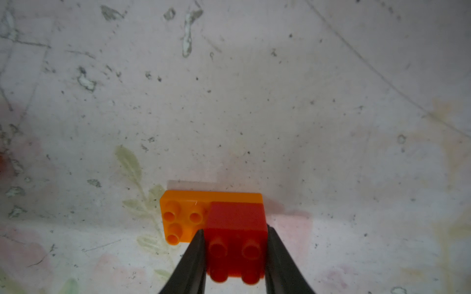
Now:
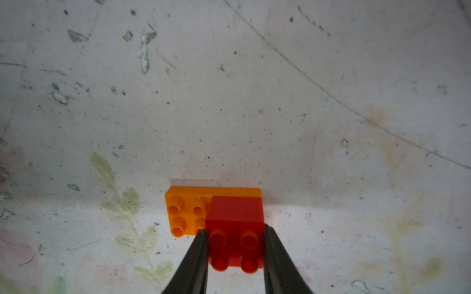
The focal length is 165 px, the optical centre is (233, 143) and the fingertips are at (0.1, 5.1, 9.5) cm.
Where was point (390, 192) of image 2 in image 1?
[445, 194]
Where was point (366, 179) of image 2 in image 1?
[420, 179]
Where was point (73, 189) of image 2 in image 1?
[94, 185]
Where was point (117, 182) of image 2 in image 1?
[144, 178]
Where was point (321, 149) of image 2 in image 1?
[375, 145]
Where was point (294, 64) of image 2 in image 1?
[354, 50]
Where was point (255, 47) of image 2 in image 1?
[313, 30]
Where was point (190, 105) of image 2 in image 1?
[234, 93]
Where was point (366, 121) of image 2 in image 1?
[429, 116]
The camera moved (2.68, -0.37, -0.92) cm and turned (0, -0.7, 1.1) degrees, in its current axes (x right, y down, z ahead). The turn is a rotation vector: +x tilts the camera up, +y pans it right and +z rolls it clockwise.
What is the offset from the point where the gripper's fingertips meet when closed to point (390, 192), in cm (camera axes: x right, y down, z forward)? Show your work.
Same point in image 1: (445, 194)
Lens distortion: small
Without the rotation = (445, 194) rotated by (0, 0.7, -1.1) degrees = (451, 191)
Shift in x = 451 - 390 = 61 px
Pixels from centre = 451 - 233 = 218 px
Depth = (focal length * move right - pixels from centre * move ahead) / shift = (165 * 2.68 - 218 * (-0.92)) / 61 = (442.2 - (-200.56)) / 61 = 642.76 / 61 = 10.5 cm
Right of the camera: about 10.0 cm
Down from the camera: about 2.9 cm
Offset = (right, down, depth) - fingertips = (10.0, 2.9, 10.5) - (0.1, 5.1, 9.5) = (9.9, -2.2, 1.0) cm
Between the fingers? no
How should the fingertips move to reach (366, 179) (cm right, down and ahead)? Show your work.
Same point in image 1: (420, 179)
Lens distortion: small
Without the rotation = (420, 179) rotated by (0, 0.7, -1.1) degrees = (425, 176)
Shift in x = 425 - 366 = 59 px
Pixels from centre = 425 - 233 = 192 px
Depth = (focal length * move right - pixels from centre * move ahead) / shift = (165 * 2.68 - 192 * (-0.92)) / 59 = (442.2 - (-176.64)) / 59 = 618.84 / 59 = 10.5 cm
Right of the camera: about 8.5 cm
Down from the camera: about 2.1 cm
Offset = (right, down, depth) - fingertips = (8.5, 2.1, 10.5) - (0.1, 5.1, 9.5) = (8.4, -3.0, 1.0) cm
Between the fingers? no
